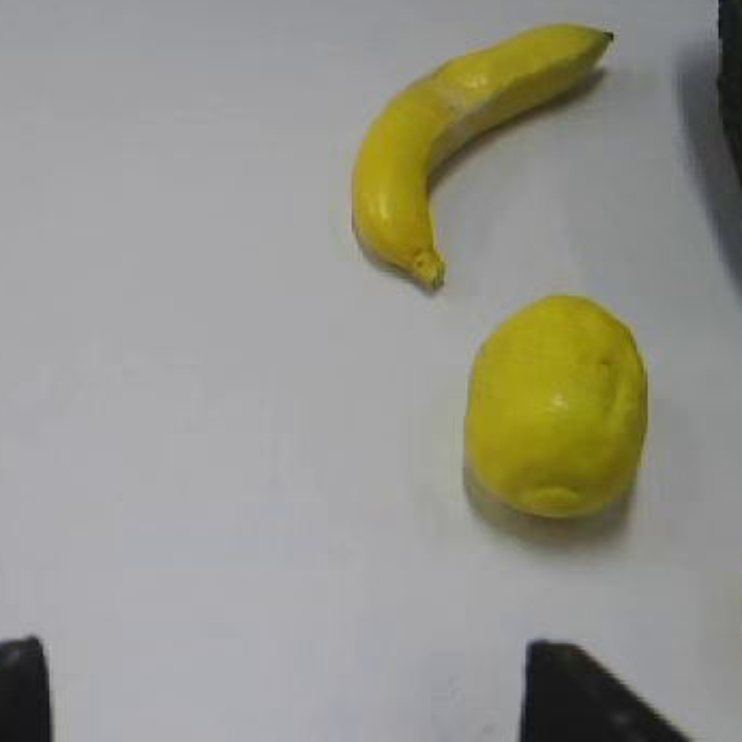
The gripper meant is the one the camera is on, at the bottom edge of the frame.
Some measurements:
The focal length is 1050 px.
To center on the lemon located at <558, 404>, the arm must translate right.
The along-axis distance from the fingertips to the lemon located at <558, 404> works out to 0.247 meters.
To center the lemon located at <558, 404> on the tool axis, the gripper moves 0.098 meters right and 0.045 meters down.
